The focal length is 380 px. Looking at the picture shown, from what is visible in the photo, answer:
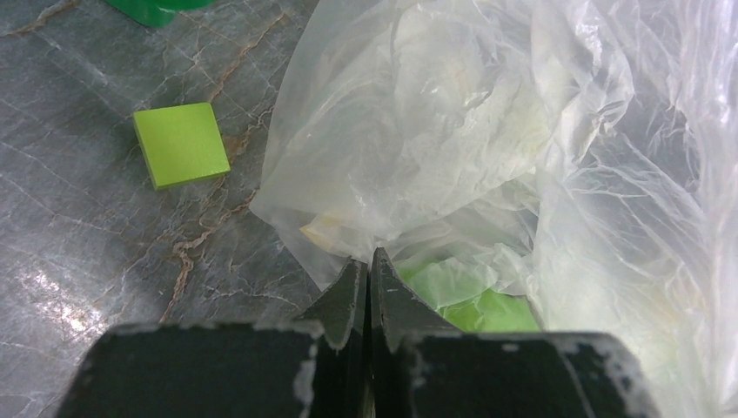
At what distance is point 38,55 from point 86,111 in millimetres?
21

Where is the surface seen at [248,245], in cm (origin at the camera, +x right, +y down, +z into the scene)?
(-5.4, 1.5, 16.1)

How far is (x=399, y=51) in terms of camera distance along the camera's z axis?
0.635ft

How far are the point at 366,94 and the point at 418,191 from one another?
0.178 ft

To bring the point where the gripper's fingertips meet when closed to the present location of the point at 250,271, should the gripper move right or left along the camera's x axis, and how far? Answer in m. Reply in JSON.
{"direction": "left", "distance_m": 0.051}

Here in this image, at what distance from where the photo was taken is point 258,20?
16.4 cm

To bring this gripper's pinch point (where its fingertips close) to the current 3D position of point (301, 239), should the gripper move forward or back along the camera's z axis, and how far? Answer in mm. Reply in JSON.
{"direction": "forward", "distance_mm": 22}

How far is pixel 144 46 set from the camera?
0.141 metres

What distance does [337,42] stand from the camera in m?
0.184

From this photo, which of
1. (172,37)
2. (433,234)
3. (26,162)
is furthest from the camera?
(433,234)

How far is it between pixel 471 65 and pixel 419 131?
52 millimetres

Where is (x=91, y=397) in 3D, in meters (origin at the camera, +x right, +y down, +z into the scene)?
(-0.023, 0.015, 0.030)

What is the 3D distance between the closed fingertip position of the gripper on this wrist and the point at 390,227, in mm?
27

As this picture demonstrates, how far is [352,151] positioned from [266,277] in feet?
0.230

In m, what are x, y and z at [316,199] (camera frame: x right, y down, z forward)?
(-0.027, -0.005, 0.171)

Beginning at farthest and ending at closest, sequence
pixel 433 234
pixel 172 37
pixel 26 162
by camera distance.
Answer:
pixel 433 234 > pixel 172 37 > pixel 26 162

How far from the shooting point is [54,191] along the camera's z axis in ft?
0.416

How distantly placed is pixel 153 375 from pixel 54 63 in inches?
5.80

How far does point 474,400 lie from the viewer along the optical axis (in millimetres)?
30

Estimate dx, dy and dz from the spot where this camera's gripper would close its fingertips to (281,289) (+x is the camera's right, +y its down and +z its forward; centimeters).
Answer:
(-4.0, 1.7, 1.9)

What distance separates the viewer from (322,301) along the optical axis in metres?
0.093

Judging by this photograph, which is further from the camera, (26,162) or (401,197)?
(401,197)

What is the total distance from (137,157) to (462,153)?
0.145 meters

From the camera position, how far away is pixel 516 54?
21.9 cm

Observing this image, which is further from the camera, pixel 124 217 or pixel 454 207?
pixel 454 207

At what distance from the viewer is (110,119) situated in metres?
0.135

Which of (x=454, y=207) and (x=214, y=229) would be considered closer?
(x=214, y=229)
